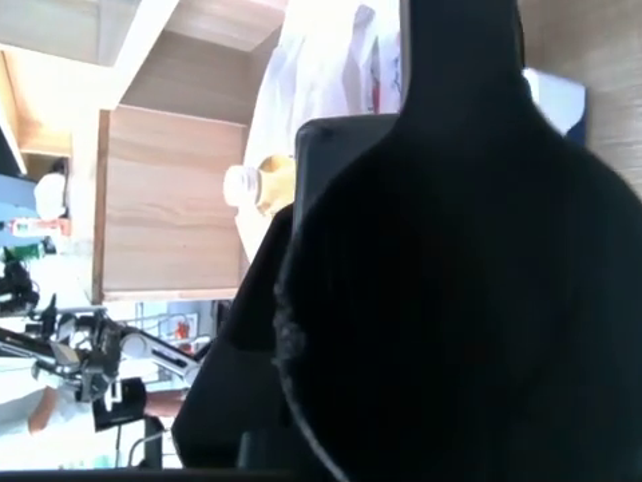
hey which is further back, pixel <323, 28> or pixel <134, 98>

Pixel <134, 98>

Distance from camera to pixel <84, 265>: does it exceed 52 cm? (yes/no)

Yes

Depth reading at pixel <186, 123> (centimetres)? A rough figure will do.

82 cm

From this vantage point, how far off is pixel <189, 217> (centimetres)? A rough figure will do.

84 cm

